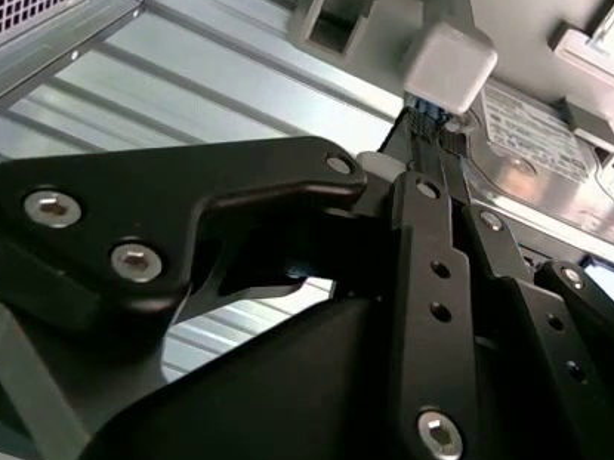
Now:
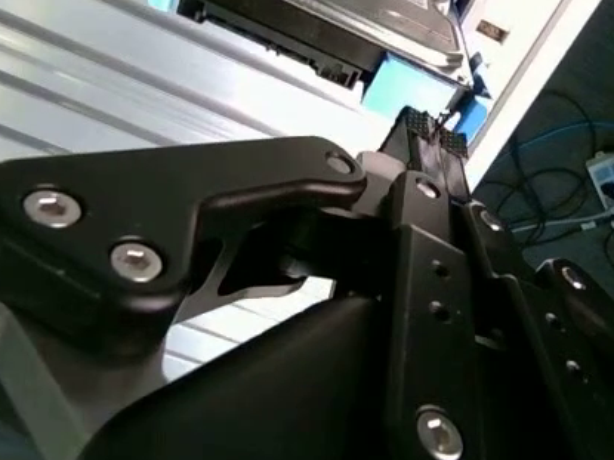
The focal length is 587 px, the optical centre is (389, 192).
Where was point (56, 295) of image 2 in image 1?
on the gripper
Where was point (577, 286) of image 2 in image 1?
on the gripper
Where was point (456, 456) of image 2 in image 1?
on the gripper
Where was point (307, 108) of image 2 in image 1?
hidden
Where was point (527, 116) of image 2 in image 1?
hidden
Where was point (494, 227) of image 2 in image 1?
on the gripper
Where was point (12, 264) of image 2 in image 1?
on the gripper
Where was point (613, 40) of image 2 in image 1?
out of view
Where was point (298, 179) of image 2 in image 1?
on the gripper
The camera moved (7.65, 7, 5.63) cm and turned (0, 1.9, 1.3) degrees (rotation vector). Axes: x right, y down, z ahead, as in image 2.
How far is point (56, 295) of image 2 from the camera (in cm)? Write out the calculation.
Match in image 1: it moves with the camera, so can't triangulate
Depth by eye ≈ 6.7 cm
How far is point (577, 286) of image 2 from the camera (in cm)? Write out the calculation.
Match in image 1: it moves with the camera, so can't triangulate
Depth by eye ≈ 11.6 cm
